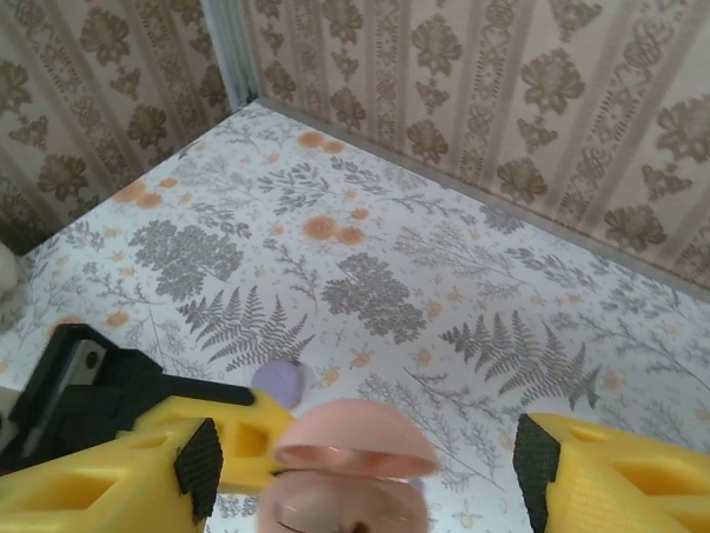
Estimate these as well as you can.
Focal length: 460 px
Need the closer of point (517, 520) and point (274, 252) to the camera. Point (517, 520)
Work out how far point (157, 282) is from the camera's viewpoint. Around 538 millimetres
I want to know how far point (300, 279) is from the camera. Around 531 millimetres
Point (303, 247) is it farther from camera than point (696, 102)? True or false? True
